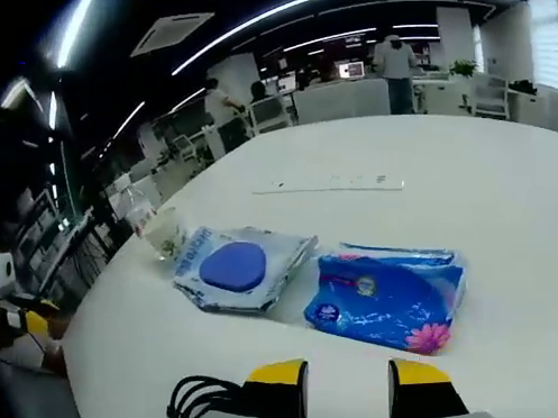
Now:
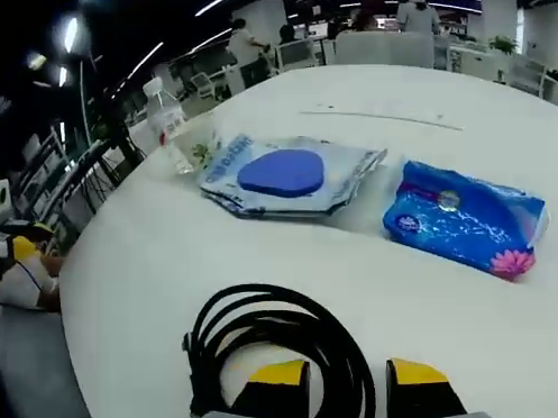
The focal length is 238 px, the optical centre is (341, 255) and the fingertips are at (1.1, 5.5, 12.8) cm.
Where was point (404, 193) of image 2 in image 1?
[326, 283]
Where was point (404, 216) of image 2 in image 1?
[326, 305]
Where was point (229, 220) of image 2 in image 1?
[194, 313]
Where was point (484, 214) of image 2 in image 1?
[400, 292]
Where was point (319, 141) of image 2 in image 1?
[263, 231]
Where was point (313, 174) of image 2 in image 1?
[256, 269]
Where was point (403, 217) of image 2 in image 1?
[324, 306]
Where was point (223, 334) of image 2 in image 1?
[192, 406]
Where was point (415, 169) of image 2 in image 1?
[332, 261]
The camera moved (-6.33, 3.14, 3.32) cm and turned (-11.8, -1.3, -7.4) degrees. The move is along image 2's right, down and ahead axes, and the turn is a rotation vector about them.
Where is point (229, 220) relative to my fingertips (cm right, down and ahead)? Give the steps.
Match in image 1: (194, 313)
Lens distortion: too large to triangulate
Depth by eye ~ 22.2 cm
Right of the camera ~ -11.4 cm
Down from the camera ~ -3.6 cm
Offset = (right, down, depth) - fingertips = (-11.4, -3.6, 22.2) - (1.1, 5.5, 12.8) = (-12.5, -9.1, 9.4) cm
If I closed now, would that point be between the fingertips? no
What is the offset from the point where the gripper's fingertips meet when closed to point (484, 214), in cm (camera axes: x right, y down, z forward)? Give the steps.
Match in image 1: (400, 292)
Lens distortion: too large to triangulate
Depth by eye ~ 16.8 cm
Right of the camera ~ 11.8 cm
Down from the camera ~ -3.4 cm
Offset = (right, down, depth) - fingertips = (11.8, -3.4, 16.8) - (1.1, 5.5, 12.8) = (10.7, -8.9, 4.0) cm
If I closed now, would that point be between the fingertips? no
